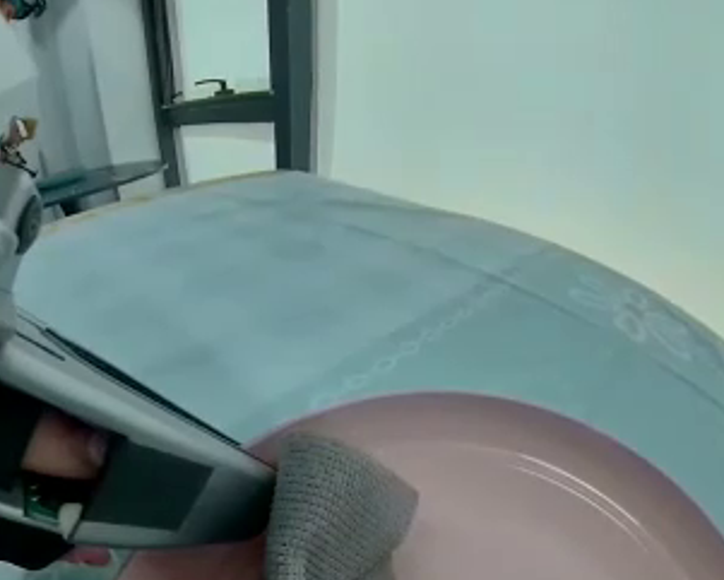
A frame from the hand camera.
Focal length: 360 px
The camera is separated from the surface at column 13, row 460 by 5.0 cm.
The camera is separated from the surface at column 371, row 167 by 110.8 cm.
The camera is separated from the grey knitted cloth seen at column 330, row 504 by 9.9 cm.
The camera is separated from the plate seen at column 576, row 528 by 13.1 cm.
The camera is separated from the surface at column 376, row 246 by 42.8 cm.
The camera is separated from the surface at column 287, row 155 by 116.5 cm.
